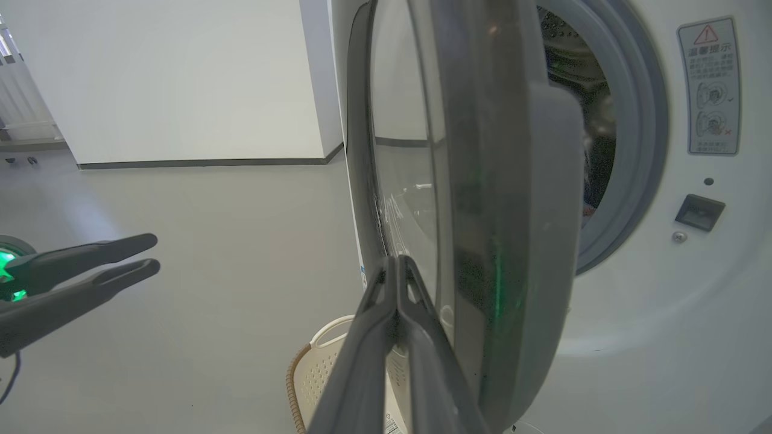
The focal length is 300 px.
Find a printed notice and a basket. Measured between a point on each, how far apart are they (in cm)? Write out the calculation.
Printed notice: pixel (708, 41), depth ≈ 14.8 cm
Basket: pixel (312, 363), depth ≈ 50.6 cm
Gap in the image plane ≈ 46.5 cm
Depth gap = 50.6 − 14.8 = 35.8 cm
Straight-line distance = √(gap in the image plane² + depth gap²) = √(46.5² + 35.8²) = 58.7 cm
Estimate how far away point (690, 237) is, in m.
0.184
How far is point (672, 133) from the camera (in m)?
0.178
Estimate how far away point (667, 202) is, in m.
0.192
